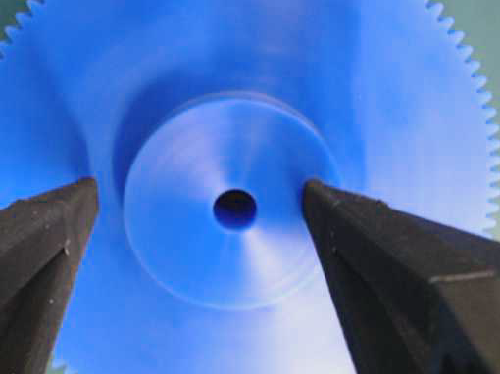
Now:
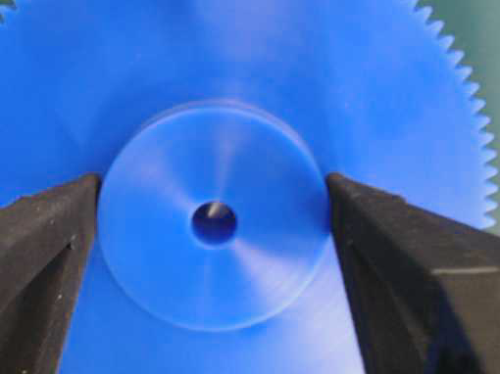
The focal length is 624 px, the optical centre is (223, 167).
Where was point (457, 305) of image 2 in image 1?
on the gripper
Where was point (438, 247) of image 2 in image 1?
on the gripper
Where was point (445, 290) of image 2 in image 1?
on the gripper
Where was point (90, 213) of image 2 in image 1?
moved
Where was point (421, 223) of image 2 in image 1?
on the gripper
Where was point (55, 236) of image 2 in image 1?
on the gripper
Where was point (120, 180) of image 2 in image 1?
moved
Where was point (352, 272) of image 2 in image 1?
on the gripper
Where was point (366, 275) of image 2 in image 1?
on the gripper
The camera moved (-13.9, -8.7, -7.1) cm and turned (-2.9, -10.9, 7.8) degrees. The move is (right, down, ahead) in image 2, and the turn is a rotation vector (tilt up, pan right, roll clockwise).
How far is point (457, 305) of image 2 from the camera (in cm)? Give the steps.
Same point in image 1: it moves with the camera, so can't triangulate
Depth ≈ 9.0 cm
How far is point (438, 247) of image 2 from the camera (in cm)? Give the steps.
Same point in image 1: it moves with the camera, so can't triangulate
Depth ≈ 10.8 cm
